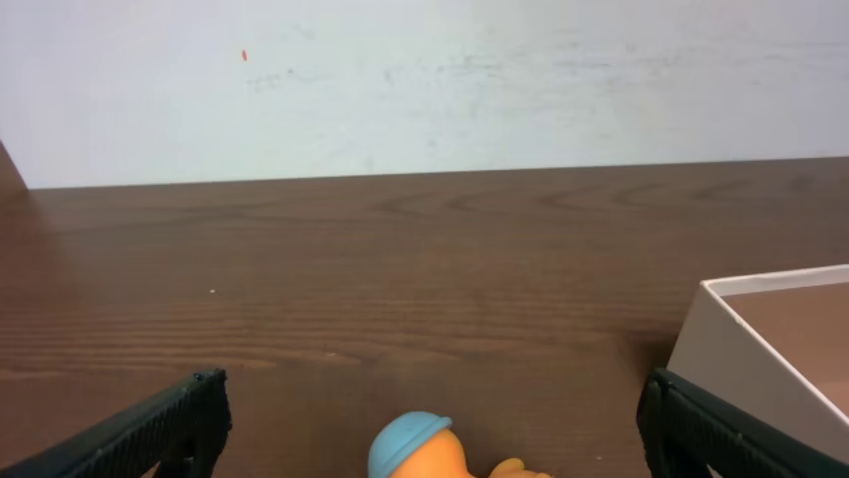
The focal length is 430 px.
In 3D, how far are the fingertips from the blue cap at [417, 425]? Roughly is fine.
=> 135 mm
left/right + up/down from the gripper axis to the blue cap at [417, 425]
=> left by 5 mm, down by 107 mm
